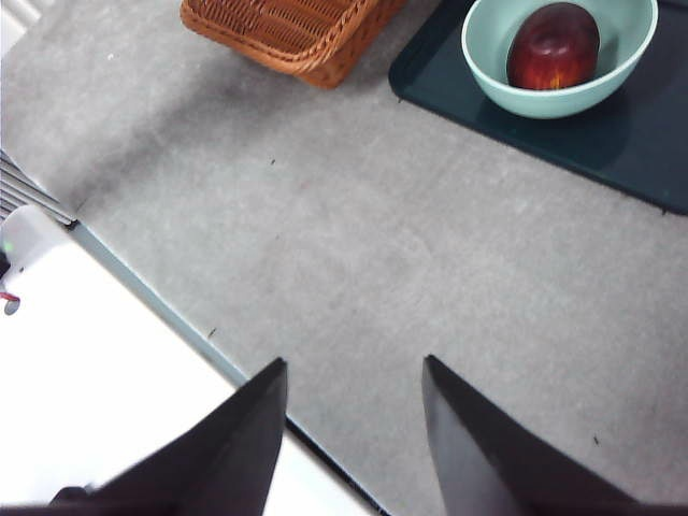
how far forward must the claw go to be level with the plum near (554, 45)
Round it. Write numbers in words.
=> twenty-three centimetres
how about the plum near (554, 45), up or down from the tool axis in the gripper cam?
=> up
